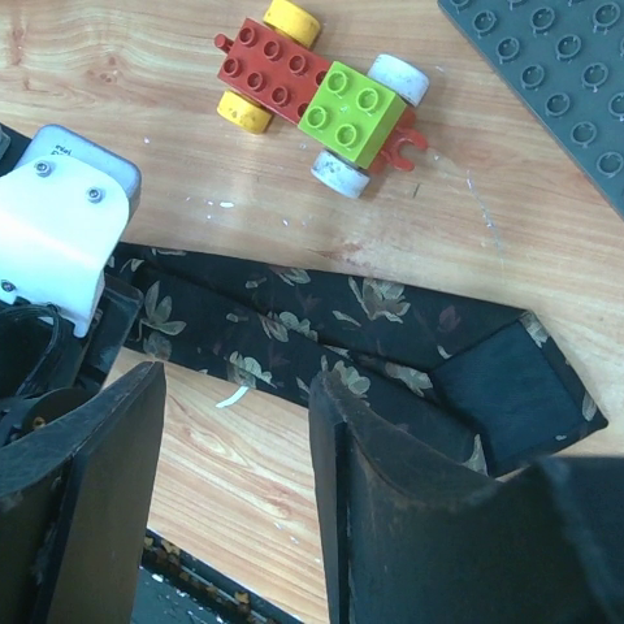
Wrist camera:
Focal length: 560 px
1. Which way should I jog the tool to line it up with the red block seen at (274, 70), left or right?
right
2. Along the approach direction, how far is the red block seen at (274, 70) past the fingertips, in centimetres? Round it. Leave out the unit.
18
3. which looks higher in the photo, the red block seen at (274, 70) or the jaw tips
the red block seen at (274, 70)
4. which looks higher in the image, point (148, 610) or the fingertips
the fingertips
